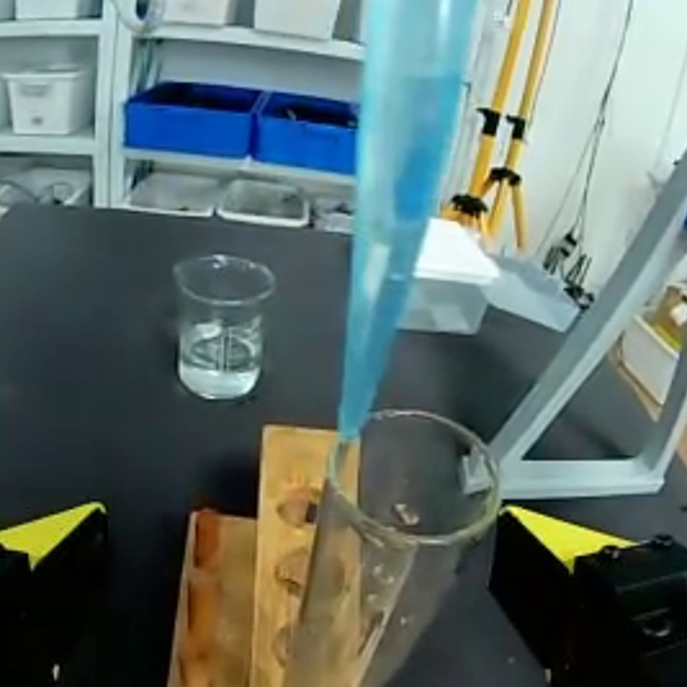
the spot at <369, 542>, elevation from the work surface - 202 millimetres
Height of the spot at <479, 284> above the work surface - 52 millimetres
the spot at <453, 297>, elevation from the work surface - 36 millimetres
